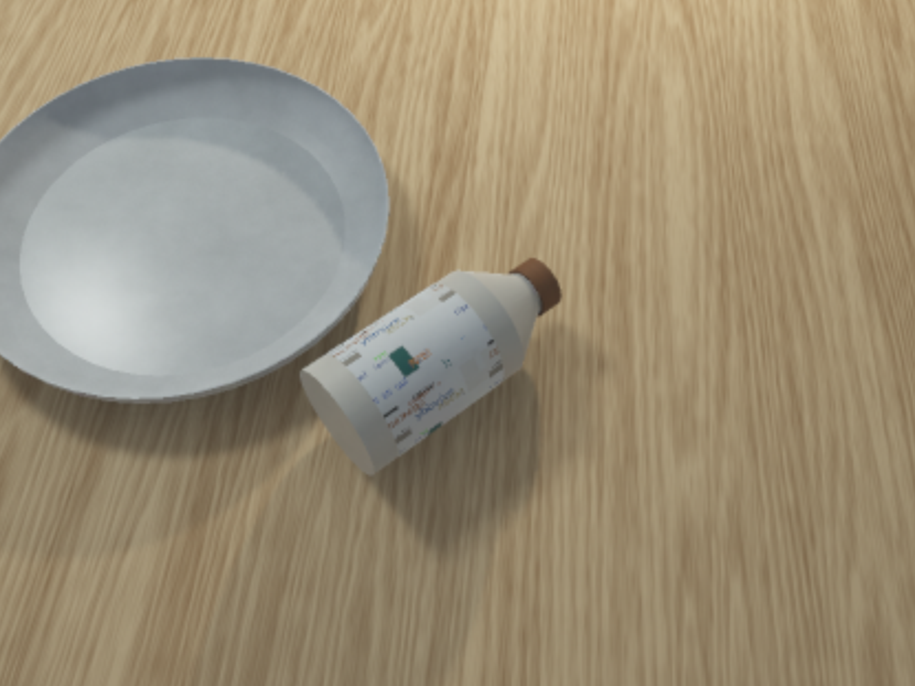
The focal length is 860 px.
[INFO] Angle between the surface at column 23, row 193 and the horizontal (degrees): 27
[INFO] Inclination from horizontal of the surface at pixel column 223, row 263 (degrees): 0
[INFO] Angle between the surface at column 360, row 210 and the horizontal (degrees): 28
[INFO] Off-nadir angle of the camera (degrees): 31
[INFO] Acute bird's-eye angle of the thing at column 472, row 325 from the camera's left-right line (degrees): 39
